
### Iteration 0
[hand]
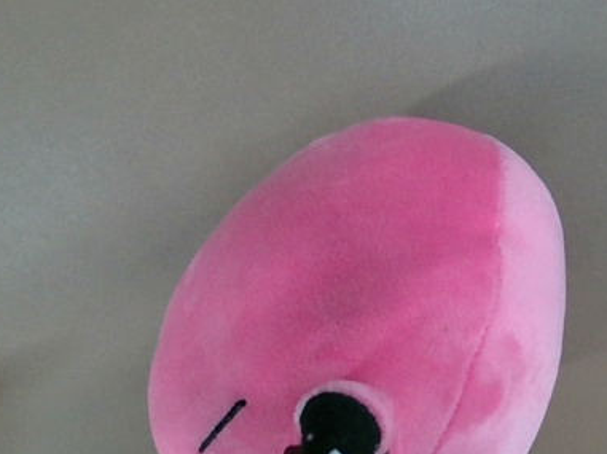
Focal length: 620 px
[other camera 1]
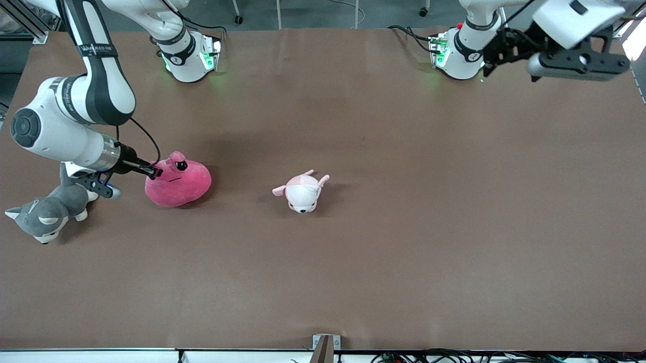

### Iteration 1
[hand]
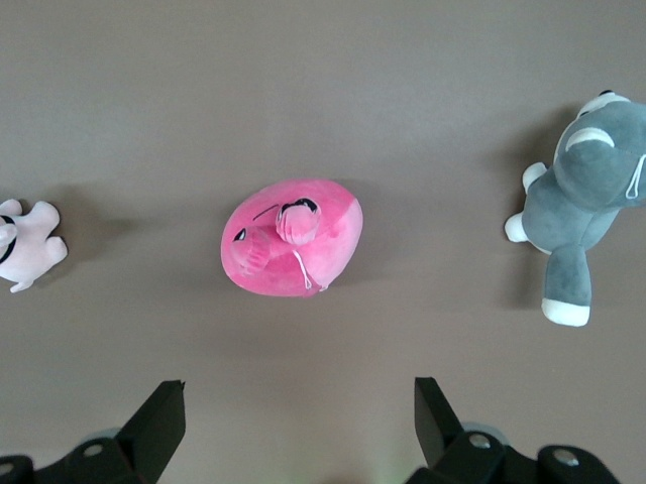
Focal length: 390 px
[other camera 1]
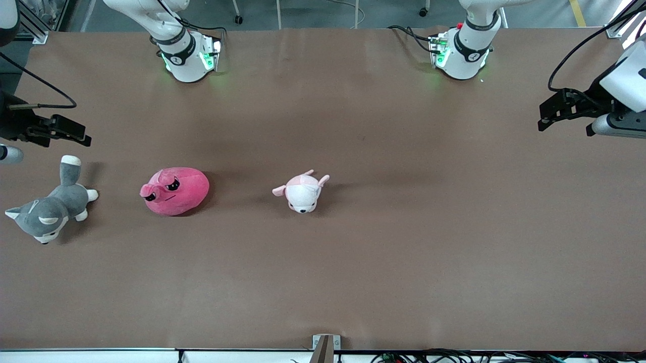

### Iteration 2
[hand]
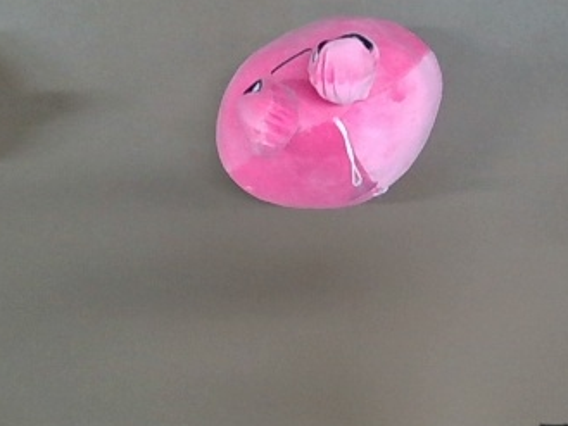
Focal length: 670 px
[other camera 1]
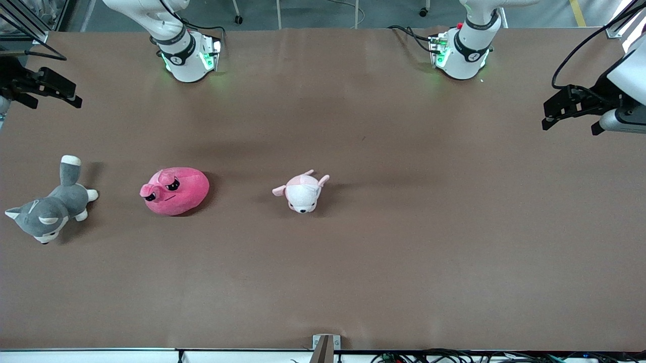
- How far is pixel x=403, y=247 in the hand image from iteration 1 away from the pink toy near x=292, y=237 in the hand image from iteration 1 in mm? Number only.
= 235
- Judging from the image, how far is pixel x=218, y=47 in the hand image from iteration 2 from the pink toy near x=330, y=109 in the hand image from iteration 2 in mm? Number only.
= 199
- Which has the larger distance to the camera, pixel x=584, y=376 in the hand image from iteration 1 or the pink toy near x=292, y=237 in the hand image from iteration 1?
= pixel x=584, y=376 in the hand image from iteration 1
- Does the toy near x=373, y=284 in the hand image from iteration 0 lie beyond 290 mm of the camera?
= No
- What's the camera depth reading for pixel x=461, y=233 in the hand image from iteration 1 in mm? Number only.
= 560
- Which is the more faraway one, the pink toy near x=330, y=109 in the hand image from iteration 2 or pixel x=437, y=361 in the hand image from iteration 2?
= pixel x=437, y=361 in the hand image from iteration 2
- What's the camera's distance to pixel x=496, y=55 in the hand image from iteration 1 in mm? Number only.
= 501
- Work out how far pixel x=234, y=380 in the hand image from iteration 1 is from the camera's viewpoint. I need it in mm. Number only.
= 641
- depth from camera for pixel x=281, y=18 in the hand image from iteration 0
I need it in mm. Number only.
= 294
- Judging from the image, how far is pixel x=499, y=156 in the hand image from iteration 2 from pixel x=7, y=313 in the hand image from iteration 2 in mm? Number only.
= 517
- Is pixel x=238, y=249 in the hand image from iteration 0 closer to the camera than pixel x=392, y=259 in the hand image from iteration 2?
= Yes
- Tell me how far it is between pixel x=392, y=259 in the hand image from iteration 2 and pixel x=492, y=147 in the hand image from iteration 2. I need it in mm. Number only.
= 143
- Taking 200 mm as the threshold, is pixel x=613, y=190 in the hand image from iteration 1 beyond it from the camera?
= Yes
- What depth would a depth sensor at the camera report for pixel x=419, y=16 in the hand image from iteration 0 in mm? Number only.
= 281
